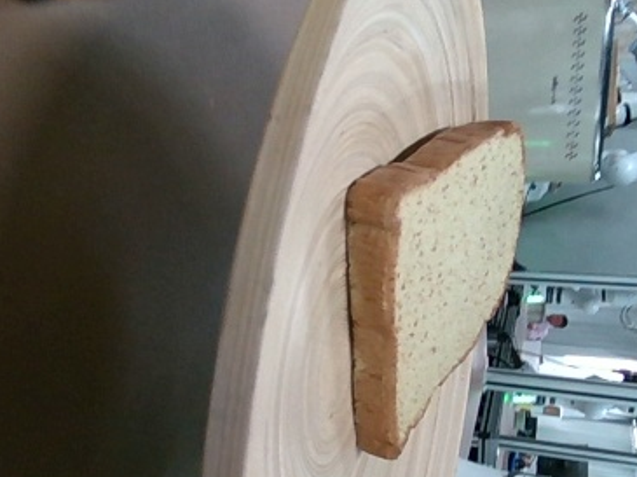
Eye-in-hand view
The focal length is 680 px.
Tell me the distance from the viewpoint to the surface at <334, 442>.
The depth is 20.2 centimetres.

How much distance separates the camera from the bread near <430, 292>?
Maybe 21.0 centimetres.

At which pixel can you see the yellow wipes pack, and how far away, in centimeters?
I can't spot any yellow wipes pack.

